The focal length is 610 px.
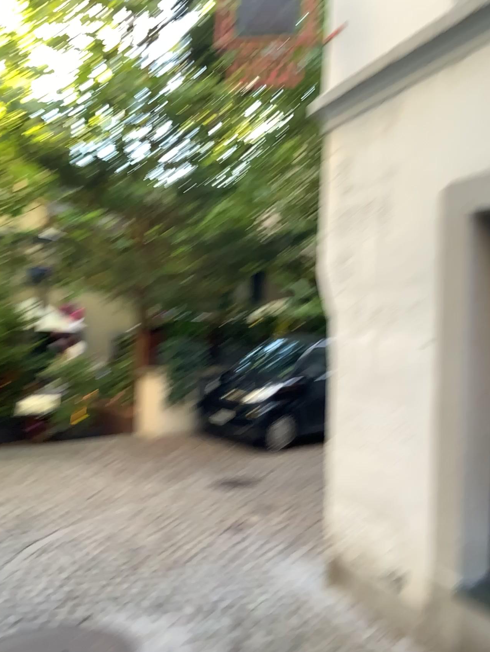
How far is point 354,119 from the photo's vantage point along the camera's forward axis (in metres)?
3.57

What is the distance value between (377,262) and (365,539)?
1.52 meters

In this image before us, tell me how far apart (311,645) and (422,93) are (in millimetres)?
2675

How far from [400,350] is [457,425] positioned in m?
0.54

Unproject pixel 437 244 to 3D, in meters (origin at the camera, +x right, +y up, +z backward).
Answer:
(0.90, 0.38, -2.87)

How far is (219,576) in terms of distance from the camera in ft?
12.0

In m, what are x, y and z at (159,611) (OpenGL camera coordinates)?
(-0.45, -1.49, -3.20)

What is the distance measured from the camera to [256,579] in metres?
3.61

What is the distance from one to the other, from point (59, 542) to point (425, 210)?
3241 millimetres

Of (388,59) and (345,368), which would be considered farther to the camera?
(345,368)

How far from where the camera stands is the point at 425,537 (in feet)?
9.53

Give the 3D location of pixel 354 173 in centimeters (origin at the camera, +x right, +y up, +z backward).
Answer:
(64, 89, -358)

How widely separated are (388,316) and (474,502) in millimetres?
1019

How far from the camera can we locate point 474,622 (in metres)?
2.60

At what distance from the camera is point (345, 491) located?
11.7 feet

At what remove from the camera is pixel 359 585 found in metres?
3.40

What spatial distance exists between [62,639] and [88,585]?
632 mm

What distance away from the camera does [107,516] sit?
481 centimetres

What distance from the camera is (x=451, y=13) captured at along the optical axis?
8.92 feet
